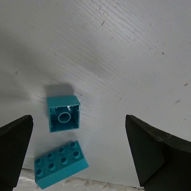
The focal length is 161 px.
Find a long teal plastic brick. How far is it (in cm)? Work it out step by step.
Location: (61, 164)
Endpoints: (35, 175), (82, 152)
Size in the image = √((82 - 35)² + (175 - 152)²) = 52 px
Real size ≈ 6.1 cm
Distance = focal length × real size / size in the image = 161 × 6.1 / 52 = 18.9 cm
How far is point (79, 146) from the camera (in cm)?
20.3
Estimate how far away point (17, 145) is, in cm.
12.0
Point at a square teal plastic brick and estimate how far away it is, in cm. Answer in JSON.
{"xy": [63, 114], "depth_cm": 17.0}
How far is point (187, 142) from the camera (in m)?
0.082
